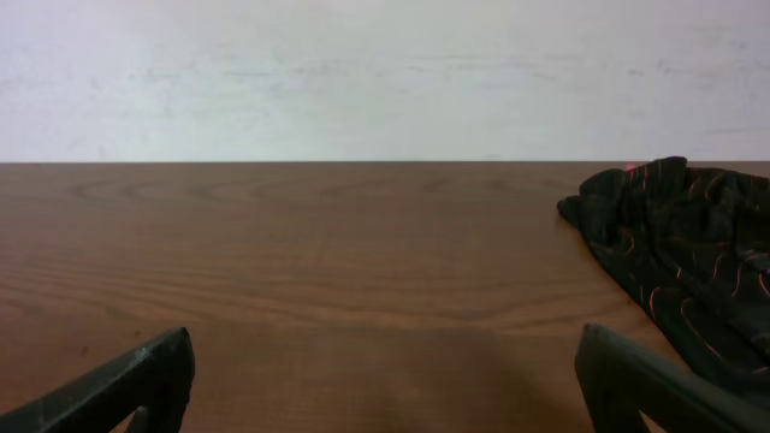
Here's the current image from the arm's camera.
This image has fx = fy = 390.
[request] How much reach is still needed along the approach axis to get level with the black fabric near (x=669, y=218)?
Options: 6.5 inches | 12.0 inches
[reply] 12.0 inches
[request] Gripper needs to go left or right to reach the black fabric near (x=669, y=218)?
Options: right | left
[reply] right
